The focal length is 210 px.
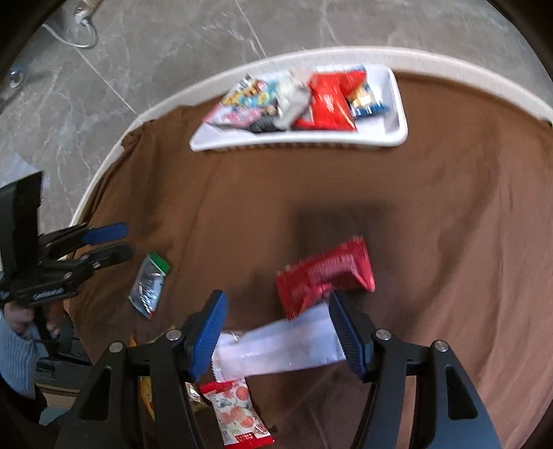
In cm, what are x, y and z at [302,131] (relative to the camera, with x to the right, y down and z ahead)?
(2.7, -11.4, 20.5)

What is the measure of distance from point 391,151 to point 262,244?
160 mm

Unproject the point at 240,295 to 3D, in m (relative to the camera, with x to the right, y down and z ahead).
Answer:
(-0.032, 0.049, 0.177)

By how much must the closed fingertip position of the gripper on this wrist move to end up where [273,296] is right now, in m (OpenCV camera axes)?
(-0.004, 0.010, 0.037)

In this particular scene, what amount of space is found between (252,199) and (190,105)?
0.377 m

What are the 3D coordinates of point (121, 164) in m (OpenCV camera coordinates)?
(-0.413, -0.198, 0.427)

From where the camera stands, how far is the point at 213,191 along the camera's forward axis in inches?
9.58

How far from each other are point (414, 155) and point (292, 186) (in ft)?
0.432

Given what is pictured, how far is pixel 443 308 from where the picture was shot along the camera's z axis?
113 mm

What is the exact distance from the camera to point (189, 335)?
74 millimetres

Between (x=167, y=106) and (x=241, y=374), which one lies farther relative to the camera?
(x=167, y=106)

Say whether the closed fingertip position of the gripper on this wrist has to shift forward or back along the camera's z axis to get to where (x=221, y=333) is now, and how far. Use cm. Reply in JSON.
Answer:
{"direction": "forward", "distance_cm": 3.1}

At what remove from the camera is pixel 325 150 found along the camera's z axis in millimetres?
207

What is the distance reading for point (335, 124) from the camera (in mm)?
184

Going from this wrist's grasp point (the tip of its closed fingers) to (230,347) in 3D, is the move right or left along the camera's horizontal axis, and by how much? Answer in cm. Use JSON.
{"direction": "left", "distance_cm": 3.7}

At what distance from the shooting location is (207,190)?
249 millimetres

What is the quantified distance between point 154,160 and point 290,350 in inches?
15.94

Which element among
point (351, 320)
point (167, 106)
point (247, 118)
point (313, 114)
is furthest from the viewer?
point (167, 106)

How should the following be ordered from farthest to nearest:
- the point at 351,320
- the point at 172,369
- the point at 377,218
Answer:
the point at 377,218
the point at 351,320
the point at 172,369

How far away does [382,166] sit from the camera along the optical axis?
0.579 feet

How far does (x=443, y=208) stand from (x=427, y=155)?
0.062m

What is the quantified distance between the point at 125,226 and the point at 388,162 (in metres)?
0.291

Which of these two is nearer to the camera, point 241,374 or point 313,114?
point 241,374

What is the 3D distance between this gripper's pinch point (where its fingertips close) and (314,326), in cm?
3.2

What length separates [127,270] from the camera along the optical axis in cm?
25.0

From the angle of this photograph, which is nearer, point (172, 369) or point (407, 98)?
point (172, 369)

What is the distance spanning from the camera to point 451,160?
0.488ft
